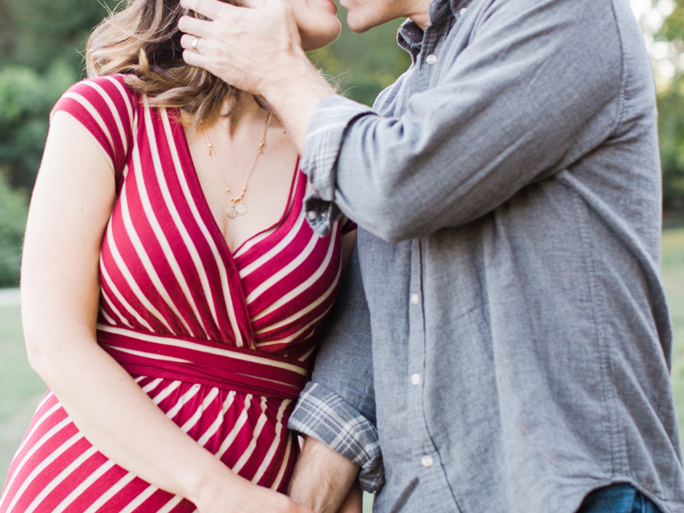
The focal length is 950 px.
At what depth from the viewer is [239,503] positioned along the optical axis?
1.76 metres

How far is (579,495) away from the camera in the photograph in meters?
1.53

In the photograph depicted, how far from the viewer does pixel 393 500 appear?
5.80ft

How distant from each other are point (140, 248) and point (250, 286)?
237 mm

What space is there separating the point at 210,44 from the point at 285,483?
2.94 feet

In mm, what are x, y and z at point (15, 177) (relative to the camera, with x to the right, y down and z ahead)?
(-7362, -1780, 20728)

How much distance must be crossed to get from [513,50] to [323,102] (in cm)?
33

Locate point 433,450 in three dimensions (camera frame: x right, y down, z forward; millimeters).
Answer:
(158, 339, 1687)

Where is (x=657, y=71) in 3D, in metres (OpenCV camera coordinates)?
(4.70, -2.79, 14.62)

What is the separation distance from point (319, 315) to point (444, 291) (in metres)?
0.41

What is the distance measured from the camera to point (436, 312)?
167 cm

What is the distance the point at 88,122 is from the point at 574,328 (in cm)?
99

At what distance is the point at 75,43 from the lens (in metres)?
22.3

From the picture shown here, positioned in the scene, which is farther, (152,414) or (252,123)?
(252,123)

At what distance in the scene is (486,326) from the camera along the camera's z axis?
5.37 feet

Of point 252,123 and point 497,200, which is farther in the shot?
point 252,123

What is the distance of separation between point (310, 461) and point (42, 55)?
2283 centimetres

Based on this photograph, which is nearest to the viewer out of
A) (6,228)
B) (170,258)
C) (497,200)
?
(497,200)

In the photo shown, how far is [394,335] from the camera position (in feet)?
5.80

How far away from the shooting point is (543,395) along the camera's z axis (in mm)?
1559

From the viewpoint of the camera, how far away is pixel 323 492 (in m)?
1.89

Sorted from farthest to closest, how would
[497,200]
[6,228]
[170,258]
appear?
[6,228]
[170,258]
[497,200]
